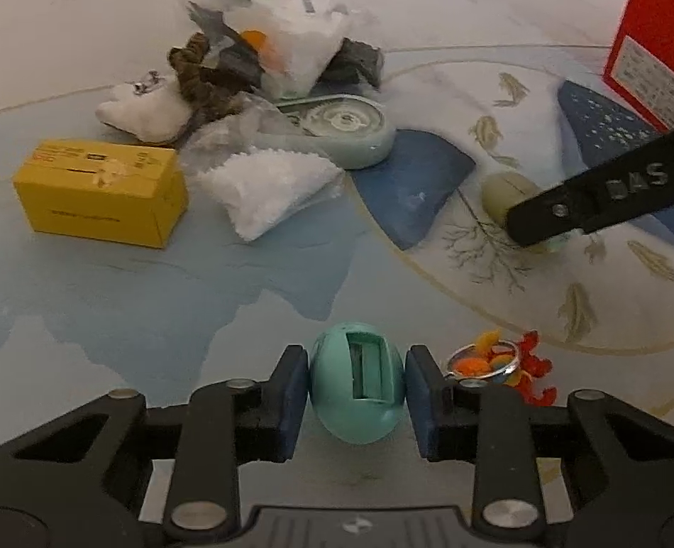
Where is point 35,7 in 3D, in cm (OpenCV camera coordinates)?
(-27.6, -23.3, 37.9)

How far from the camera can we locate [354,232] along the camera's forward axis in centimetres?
23.6

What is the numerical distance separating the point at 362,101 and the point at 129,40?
191mm

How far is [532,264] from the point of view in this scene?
0.23 m

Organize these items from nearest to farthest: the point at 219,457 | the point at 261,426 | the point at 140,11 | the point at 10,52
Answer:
1. the point at 219,457
2. the point at 261,426
3. the point at 10,52
4. the point at 140,11

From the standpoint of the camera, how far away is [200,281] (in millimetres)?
211

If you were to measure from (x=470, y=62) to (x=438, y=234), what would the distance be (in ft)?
0.60

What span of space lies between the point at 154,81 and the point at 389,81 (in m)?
0.15

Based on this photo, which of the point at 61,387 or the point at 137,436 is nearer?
the point at 137,436

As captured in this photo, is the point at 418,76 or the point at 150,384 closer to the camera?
the point at 150,384

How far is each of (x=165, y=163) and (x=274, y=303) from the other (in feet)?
0.24

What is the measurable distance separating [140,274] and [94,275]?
2.1cm

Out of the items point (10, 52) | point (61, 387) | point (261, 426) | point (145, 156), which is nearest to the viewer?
point (261, 426)

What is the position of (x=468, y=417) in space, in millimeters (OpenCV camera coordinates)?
(25, 28, 99)

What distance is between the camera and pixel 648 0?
0.29m

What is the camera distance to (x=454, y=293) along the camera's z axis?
218mm

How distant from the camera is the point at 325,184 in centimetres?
24.2

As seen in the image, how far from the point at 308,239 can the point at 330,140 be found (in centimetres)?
5.5

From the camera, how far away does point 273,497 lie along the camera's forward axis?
16.0cm

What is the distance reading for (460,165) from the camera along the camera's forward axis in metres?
0.28

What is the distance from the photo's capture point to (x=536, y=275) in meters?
0.23

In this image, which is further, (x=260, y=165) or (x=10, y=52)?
(x=10, y=52)

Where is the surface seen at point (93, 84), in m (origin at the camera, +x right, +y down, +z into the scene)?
(-0.158, -0.118, 0.299)
